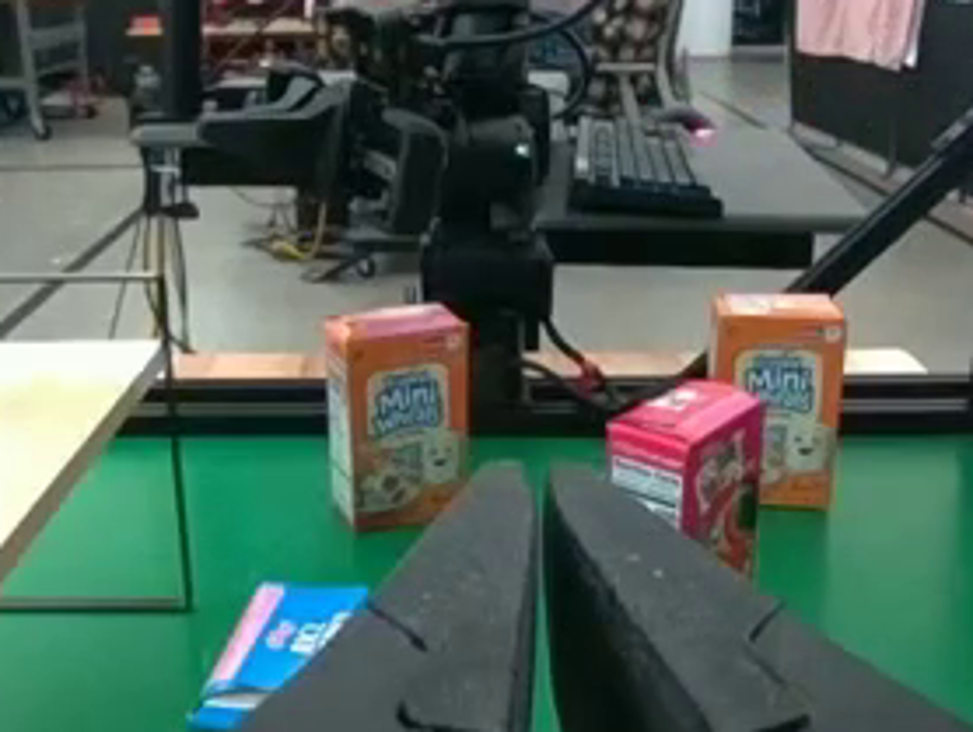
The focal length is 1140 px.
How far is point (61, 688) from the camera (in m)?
0.526
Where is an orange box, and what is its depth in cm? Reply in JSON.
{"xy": [397, 373], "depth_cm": 63.8}
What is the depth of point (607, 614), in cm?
7.9
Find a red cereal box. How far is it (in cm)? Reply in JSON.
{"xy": [691, 436], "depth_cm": 49.3}
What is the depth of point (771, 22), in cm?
445.6
